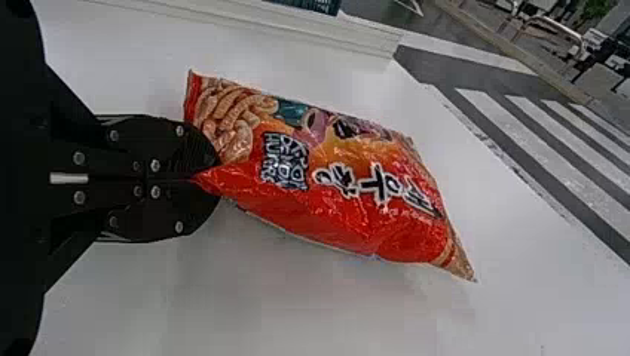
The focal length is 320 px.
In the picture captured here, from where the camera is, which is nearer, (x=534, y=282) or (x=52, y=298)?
(x=52, y=298)

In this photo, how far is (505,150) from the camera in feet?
8.24

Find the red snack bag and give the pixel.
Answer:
(349,193)

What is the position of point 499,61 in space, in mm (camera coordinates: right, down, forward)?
(2812, -1804, 5008)

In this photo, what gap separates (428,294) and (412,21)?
5.21 metres

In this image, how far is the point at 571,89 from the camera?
5036 mm

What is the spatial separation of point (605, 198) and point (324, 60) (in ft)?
10.29

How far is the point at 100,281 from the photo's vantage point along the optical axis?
167 millimetres

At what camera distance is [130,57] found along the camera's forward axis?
0.31m

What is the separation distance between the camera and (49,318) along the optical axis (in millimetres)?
148

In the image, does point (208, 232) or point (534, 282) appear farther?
point (534, 282)

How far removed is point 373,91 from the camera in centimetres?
46.5

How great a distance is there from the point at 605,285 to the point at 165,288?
16.28 inches

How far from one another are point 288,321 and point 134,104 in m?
0.21

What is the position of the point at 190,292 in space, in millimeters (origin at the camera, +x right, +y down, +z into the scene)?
(-72, 65, 178)

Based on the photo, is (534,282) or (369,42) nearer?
(534,282)

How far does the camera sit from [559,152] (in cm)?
297.0

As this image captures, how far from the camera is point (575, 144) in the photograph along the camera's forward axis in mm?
3336
